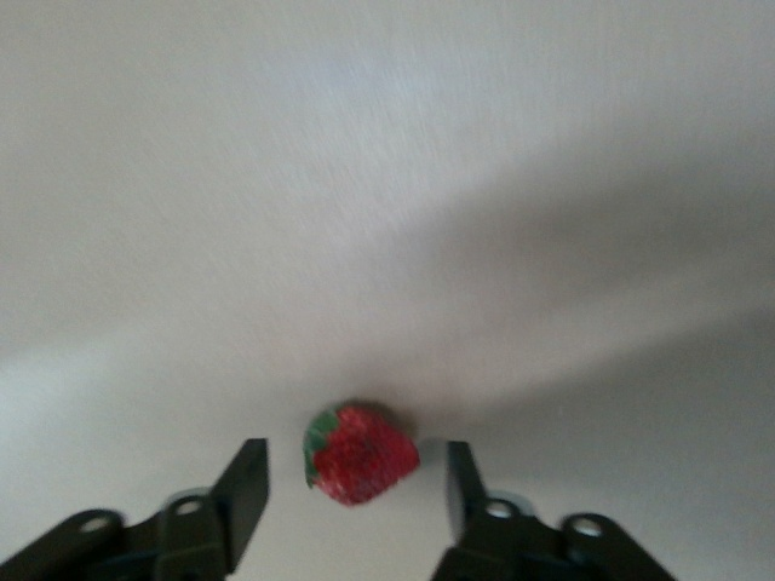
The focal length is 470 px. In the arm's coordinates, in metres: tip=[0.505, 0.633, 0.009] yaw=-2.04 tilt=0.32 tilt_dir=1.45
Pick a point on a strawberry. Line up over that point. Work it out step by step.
Strawberry: pixel (356, 454)
Going straight down, the gripper lands at: (359, 462)
Gap right in the picture ~ 0.000 m
Gap up in the picture ~ 0.005 m
Picture right, in the arm's axes = (cos(yaw), sin(yaw)) = (cos(-2.04), sin(-2.04)) = (-0.452, -0.892)
Picture up, in the arm's axes = (-sin(yaw), cos(yaw)) = (0.892, -0.452)
Move = gap right * picture right + gap up * picture up = 0.000 * (-0.452, -0.892) + 0.005 * (0.892, -0.452) = (0.004, -0.002) m
Target = tip + move = (0.505, 0.633) + (0.004, -0.002) = (0.509, 0.631) m
Distance to move = sqrt(0.004**2 + (-0.002)**2) = 0.004 m
Lined up already (within 0.02 m)? 0.004 < 0.02, so yes
